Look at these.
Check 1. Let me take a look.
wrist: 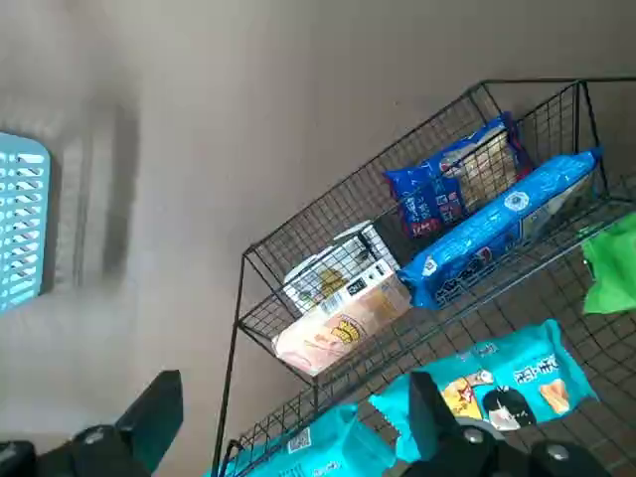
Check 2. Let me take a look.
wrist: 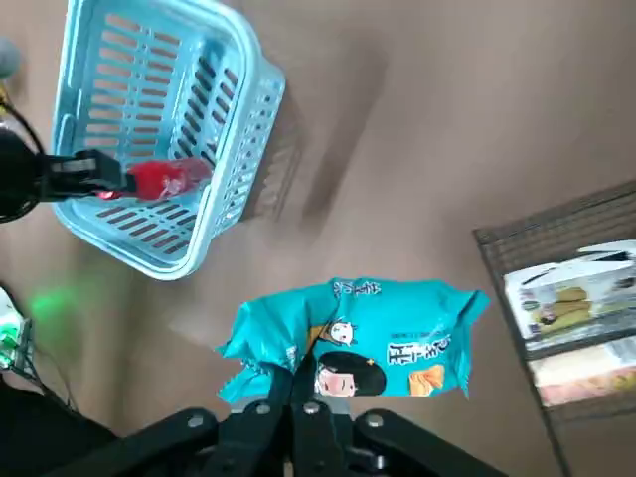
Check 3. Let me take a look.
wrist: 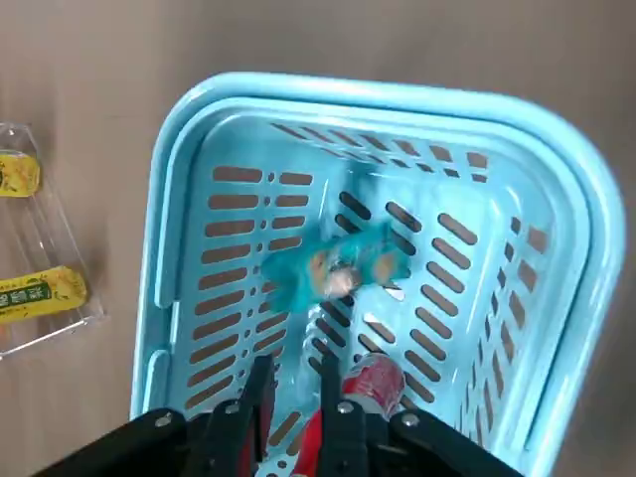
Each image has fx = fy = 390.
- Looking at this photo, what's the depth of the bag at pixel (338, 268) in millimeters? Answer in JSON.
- {"result_mm": 333}
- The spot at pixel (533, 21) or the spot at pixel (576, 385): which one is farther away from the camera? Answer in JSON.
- {"result": "spot at pixel (533, 21)"}
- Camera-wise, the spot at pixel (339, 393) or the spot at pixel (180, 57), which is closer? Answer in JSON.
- {"result": "spot at pixel (339, 393)"}
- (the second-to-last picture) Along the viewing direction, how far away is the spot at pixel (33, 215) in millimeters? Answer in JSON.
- {"result_mm": 767}
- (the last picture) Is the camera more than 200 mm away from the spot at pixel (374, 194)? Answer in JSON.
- {"result": true}
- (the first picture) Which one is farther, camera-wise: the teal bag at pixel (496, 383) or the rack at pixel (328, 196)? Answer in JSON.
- {"result": "rack"}
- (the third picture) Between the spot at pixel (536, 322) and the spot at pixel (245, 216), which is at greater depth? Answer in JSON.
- {"result": "spot at pixel (245, 216)"}
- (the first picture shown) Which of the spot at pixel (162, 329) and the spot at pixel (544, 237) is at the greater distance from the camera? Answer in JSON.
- {"result": "spot at pixel (162, 329)"}
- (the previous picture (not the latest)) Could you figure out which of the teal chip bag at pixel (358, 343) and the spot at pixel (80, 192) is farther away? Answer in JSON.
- {"result": "spot at pixel (80, 192)"}
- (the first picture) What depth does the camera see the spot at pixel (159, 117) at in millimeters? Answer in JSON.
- {"result_mm": 572}
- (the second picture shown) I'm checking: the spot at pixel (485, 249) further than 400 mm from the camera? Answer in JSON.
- {"result": true}
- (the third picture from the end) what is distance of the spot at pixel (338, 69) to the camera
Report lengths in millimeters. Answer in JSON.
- {"result_mm": 551}
